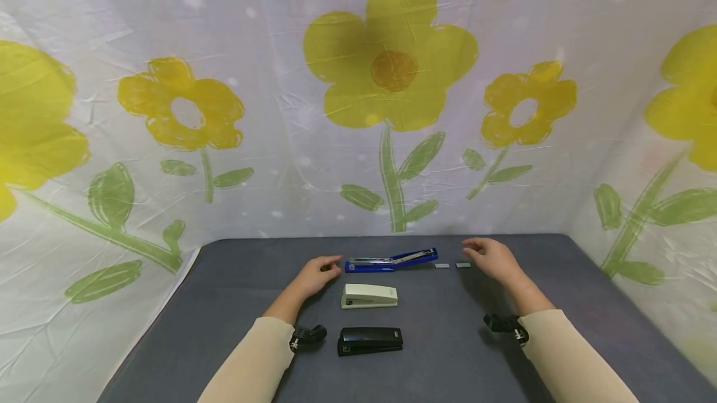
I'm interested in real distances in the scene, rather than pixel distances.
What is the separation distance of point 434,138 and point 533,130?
0.662 feet

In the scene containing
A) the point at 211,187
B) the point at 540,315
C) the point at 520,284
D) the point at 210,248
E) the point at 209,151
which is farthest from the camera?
the point at 210,248

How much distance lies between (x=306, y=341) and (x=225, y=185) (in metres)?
0.394

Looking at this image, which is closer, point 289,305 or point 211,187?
point 289,305

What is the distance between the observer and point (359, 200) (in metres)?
0.650

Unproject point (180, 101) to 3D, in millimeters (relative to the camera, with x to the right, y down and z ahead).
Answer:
(-310, -188, 455)

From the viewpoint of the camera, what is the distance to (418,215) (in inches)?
27.83

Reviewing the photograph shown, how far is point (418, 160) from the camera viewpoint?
58.3cm

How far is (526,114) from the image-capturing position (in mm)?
524

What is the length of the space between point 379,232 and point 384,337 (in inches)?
12.41

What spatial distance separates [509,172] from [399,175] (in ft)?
0.849

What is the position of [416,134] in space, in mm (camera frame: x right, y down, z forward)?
(102, -148, 530)

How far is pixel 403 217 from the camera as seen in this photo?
715mm

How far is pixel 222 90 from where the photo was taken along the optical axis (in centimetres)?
44.7

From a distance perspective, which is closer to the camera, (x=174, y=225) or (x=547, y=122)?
(x=547, y=122)

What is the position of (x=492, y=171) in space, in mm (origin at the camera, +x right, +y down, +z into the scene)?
(293, -78, 617)

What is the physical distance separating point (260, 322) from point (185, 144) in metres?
0.387

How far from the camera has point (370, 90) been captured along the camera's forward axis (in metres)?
0.457

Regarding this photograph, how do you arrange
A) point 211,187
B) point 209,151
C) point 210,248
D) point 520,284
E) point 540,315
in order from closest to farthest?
point 540,315 → point 520,284 → point 209,151 → point 211,187 → point 210,248

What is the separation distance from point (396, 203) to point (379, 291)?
0.769ft

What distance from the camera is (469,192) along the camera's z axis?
65.7 centimetres

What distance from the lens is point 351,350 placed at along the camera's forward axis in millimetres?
495

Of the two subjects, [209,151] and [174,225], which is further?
[174,225]
